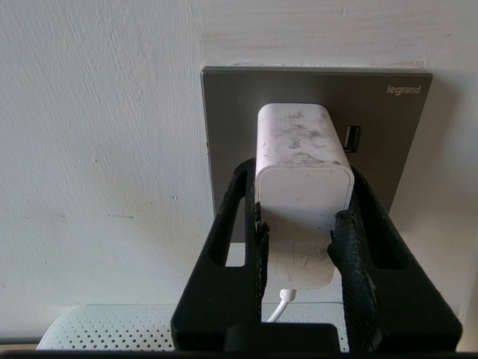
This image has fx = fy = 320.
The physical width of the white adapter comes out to 3.0cm.
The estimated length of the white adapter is 7.1cm.
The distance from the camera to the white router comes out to 20.2cm.
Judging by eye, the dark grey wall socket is 13.7cm from the camera.
